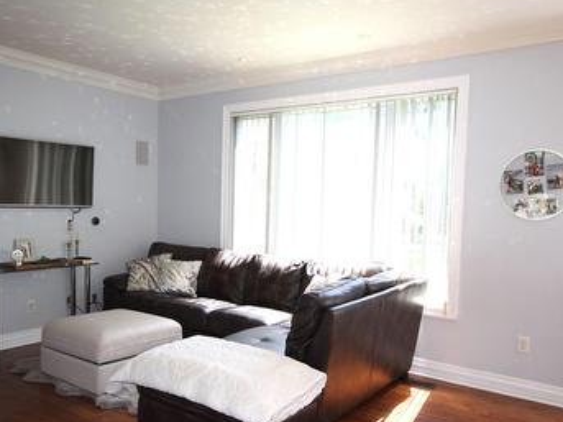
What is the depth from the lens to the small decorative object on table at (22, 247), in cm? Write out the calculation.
Edge pixels: (23, 237), (23, 260)
Physical span across the line of sight ≈ 21.5 cm
Apparent span = 260 − 237 = 23 px
Focal length ≈ 490 px
Distance from the camera = focal length × physical span / apparent span = 490 × 21.5 / 23 = 458.0 cm
